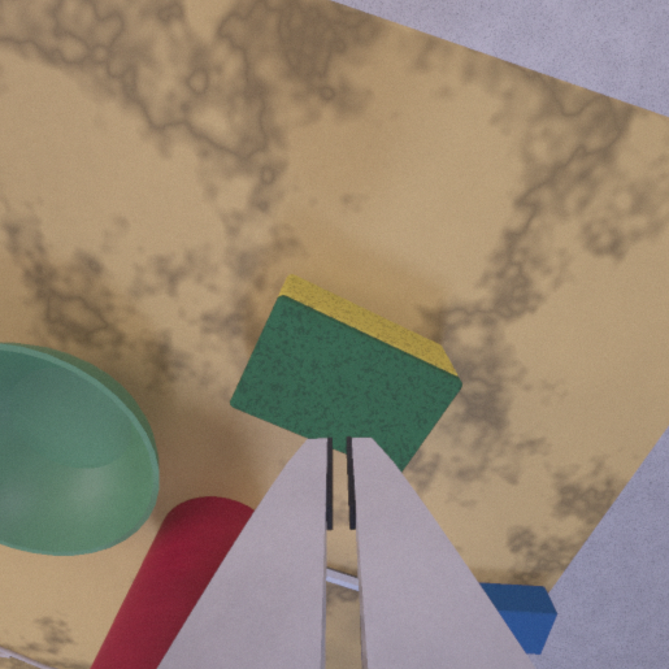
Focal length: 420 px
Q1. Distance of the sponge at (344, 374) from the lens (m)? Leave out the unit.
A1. 0.176

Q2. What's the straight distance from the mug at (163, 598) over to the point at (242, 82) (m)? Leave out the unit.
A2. 0.231

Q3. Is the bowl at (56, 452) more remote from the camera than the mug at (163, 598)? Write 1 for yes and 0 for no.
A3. 1

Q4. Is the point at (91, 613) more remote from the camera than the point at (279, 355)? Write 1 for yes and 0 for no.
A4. 1

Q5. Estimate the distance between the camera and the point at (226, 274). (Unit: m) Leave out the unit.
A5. 0.202

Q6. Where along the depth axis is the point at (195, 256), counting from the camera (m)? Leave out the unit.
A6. 0.199

